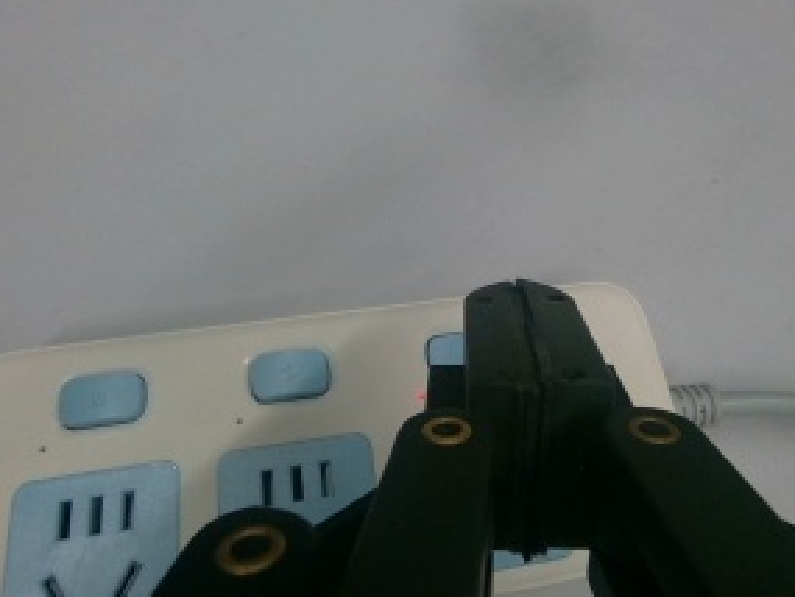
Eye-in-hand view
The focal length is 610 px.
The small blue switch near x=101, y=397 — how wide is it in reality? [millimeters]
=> Close to 12mm.
